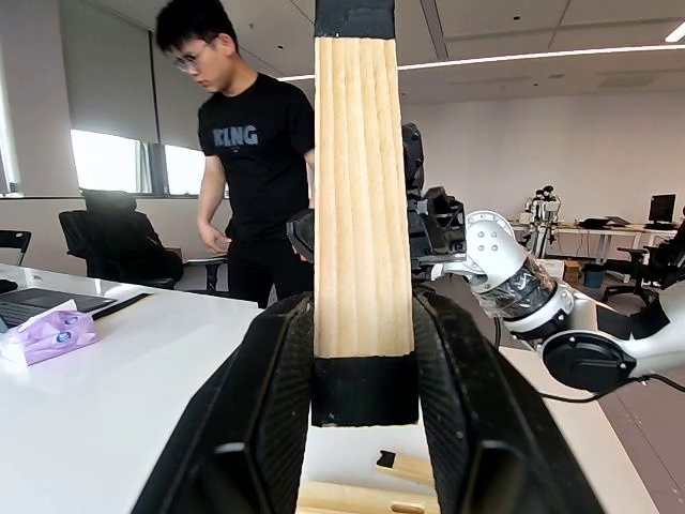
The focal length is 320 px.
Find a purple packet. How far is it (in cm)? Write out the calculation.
Location: (60, 331)
Edge pixels: (38, 315), (54, 357)
Span in the image = √((54 − 38)² + (357 − 315)²) = 45 px
True span ≈ 8.3 cm
Depth = focal length × true span ÷ span in the image = 320 × 8.3 ÷ 45 = 59.0 cm
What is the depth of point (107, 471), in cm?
35.9
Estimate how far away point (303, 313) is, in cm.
8.2
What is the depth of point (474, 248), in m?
0.290
